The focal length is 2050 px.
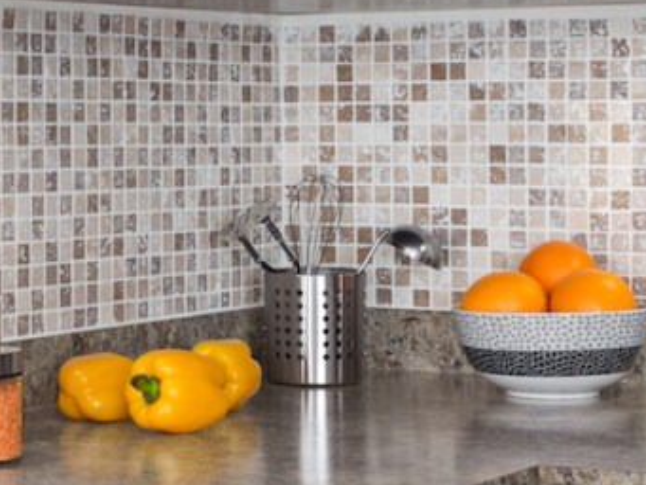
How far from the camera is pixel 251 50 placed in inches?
129

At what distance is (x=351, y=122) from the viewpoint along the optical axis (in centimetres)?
329

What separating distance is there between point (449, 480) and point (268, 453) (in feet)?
0.86

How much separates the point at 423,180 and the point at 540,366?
19.1 inches

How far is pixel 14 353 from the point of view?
2366 millimetres

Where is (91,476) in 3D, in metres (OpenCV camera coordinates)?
(-0.26, 0.26, 2.29)

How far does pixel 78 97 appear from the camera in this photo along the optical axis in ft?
9.58

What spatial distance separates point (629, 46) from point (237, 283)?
72 cm

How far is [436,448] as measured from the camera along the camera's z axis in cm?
253

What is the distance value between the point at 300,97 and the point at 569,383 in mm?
740

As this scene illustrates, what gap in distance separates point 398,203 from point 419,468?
0.94m

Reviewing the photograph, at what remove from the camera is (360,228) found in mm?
3292

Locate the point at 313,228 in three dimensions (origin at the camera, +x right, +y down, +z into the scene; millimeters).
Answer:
(-16, -23, 3331)

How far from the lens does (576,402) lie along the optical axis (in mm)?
2887

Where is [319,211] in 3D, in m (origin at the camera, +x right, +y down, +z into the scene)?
(-0.01, -0.05, 3.33)

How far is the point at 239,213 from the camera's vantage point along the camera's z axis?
10.7 feet

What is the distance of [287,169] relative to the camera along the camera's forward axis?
11.0 ft

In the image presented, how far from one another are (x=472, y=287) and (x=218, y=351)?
1.38 ft
